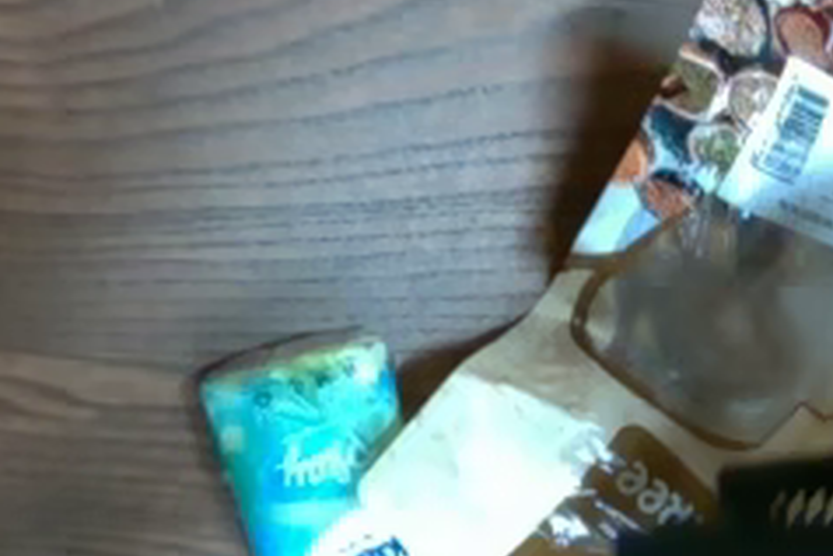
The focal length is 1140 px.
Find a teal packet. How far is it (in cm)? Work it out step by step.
Location: (299, 396)
Endpoints: (235, 501), (377, 454)
Size in the image = sqrt((377 - 235)^2 + (501 - 454)^2) = 150 px
Actual size: about 4.2 cm
Depth = focal length * actual size / size in the image = 1140 * 4.2 / 150 = 31.9 cm
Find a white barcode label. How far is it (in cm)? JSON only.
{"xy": [810, 180], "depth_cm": 29.6}
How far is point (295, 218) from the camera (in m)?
0.334
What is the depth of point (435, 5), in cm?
33.5
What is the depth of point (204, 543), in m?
0.339
